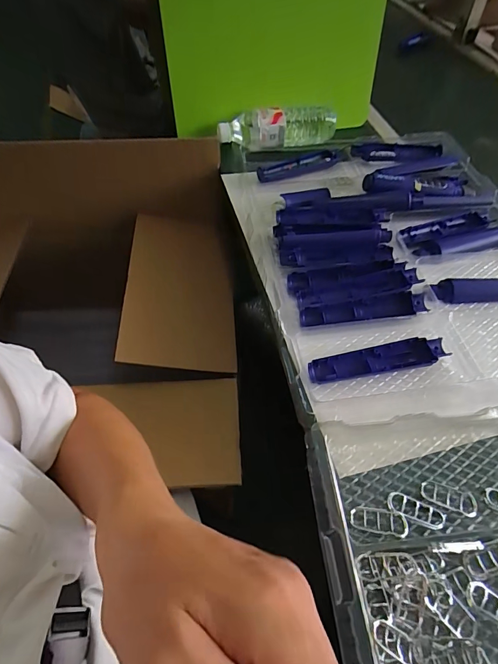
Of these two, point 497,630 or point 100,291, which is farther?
point 100,291

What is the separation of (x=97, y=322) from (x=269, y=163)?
0.552 metres

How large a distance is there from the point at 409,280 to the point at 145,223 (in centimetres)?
53.0

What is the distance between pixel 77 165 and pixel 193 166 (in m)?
0.213

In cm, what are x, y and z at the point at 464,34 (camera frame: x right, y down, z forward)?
(63.0, -86.8, 117.6)

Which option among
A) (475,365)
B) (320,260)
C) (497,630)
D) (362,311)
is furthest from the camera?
(320,260)

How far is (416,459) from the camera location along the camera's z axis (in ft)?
1.332

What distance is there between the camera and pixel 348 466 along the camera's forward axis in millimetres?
400

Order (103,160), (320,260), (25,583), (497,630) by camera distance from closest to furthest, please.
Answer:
(25,583)
(497,630)
(320,260)
(103,160)

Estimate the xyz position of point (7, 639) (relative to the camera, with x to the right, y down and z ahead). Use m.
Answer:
(-0.139, 0.177, 0.226)

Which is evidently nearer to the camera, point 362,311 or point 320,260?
point 362,311

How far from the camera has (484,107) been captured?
3.922 feet

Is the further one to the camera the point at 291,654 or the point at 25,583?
the point at 25,583

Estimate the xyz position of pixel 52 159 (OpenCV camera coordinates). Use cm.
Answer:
(-35.8, -31.5, 74.4)

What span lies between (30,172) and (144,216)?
222 mm

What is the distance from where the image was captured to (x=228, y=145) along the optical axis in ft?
2.600

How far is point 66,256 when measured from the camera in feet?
2.924

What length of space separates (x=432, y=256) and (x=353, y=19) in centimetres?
37.7

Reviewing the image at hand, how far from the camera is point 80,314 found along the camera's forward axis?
38.57 inches

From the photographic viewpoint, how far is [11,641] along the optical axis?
226mm

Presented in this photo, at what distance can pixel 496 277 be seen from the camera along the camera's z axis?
577 mm

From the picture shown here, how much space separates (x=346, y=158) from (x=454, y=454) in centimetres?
58.5

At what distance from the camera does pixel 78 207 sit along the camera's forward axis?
0.810m
